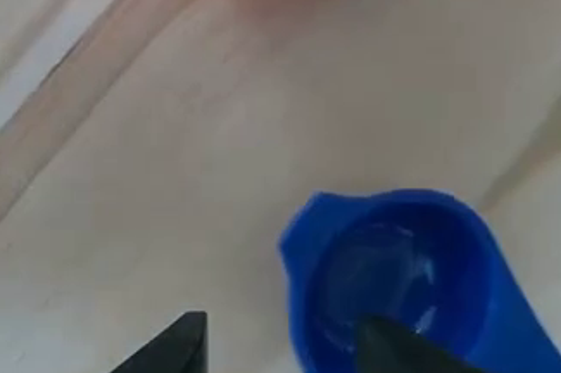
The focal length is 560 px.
Prompt: Gripper aimed at the blue cup at pixel (397,299), within 1.4 cm? Yes or no?
Response: no

Prompt: What advance is still needed to bring the fingertips level with the blue cup at pixel (397,299)? Tell me briefly.
Response: 3.3 cm from the fingertips.

